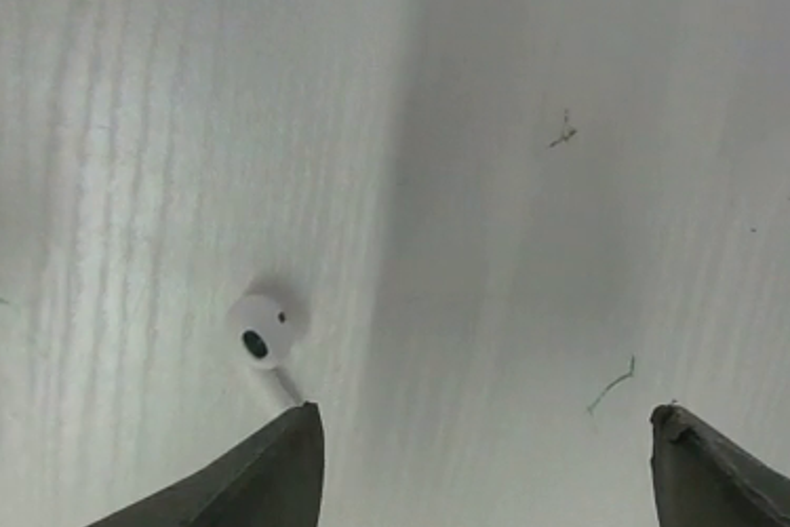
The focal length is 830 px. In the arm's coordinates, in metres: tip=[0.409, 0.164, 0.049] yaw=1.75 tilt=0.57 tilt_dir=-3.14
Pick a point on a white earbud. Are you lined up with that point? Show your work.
White earbud: pixel (260, 327)
Going straight down, the gripper lands at: (468, 351)
Offset right in the image: about -0.044 m
Offset up in the image: about 0.007 m
Image right, in the arm's axes = (cos(yaw), sin(yaw)) = (cos(1.75), sin(1.75)) = (-0.178, 0.984)
Image up, in the arm's axes = (-sin(yaw), cos(yaw)) = (-0.984, -0.178)
Move = offset right * image right + offset up * image up = -0.044 * (-0.178, 0.984) + 0.007 * (-0.984, -0.178) = (0.001, -0.045) m
Goal = tip + move = (0.409, 0.164) + (0.001, -0.045) = (0.410, 0.119) m
Distance to move = sqrt(0.001^2 + (-0.045)^2) = 0.045 m
Lined up (within 0.02 m)? 0.045 >= 0.02, so no
